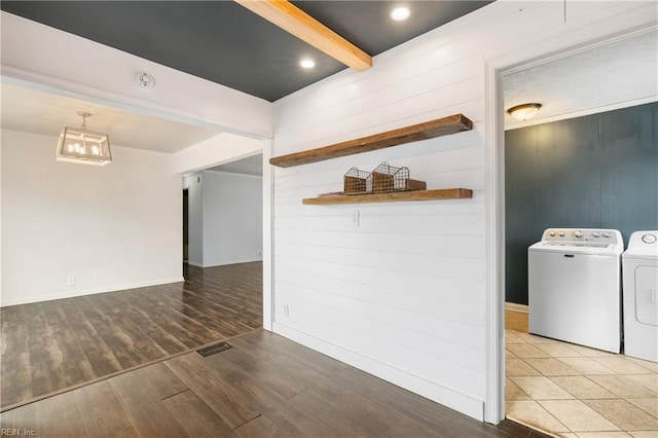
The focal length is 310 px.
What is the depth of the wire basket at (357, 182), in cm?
251.4
